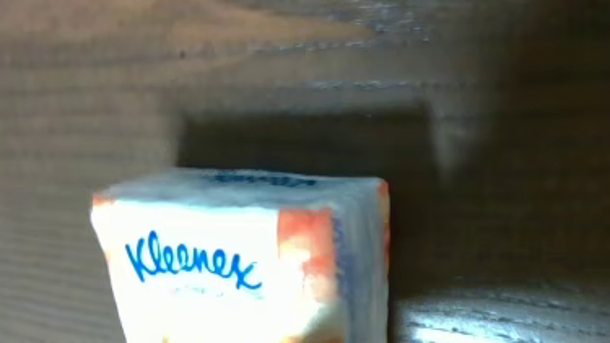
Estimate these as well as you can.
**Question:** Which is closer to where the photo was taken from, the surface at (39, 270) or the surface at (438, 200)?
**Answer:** The surface at (438, 200)

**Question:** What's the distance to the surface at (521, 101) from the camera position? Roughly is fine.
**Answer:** 9 cm

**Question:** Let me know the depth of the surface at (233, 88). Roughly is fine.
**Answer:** 11 cm

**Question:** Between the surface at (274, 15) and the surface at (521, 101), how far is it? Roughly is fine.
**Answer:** 5 cm

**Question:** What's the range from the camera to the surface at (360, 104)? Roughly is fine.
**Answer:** 10 cm

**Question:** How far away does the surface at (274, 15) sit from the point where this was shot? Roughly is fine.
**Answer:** 10 cm

